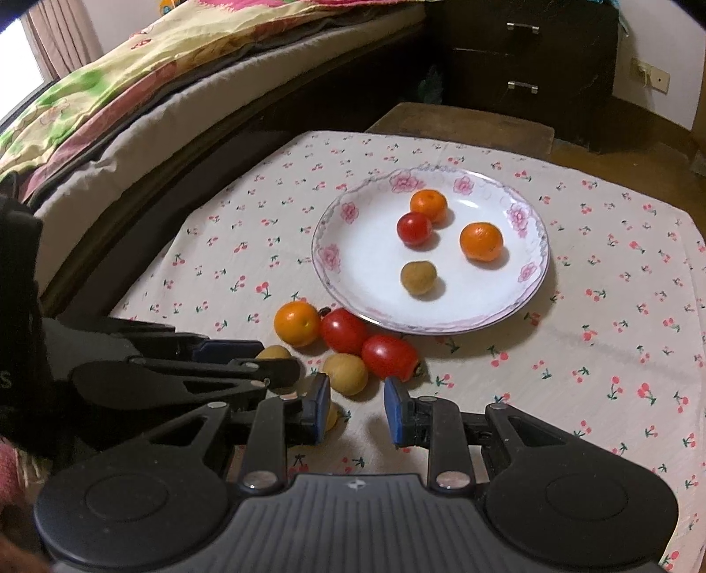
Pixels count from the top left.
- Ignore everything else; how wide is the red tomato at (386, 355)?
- 3.6 cm
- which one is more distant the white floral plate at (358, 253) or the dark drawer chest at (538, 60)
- the dark drawer chest
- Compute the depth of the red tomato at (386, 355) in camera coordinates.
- 20.0 cm
